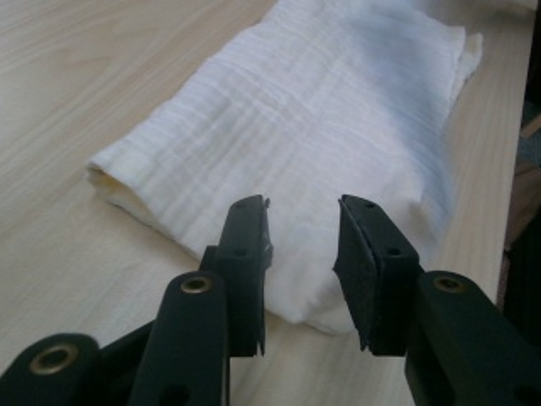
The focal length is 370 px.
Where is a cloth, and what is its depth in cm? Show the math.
Pixel: (303, 120)
Edge pixels: (208, 59), (447, 222)
Size in the image = sqrt((447 - 208)^2 + (222 - 59)^2) = 289 px
Actual size: about 15.7 cm
Distance = focal length * actual size / size in the image = 370 * 15.7 / 289 = 20.1 cm
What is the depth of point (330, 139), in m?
0.198
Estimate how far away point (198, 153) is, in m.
0.175
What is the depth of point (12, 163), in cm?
15.9
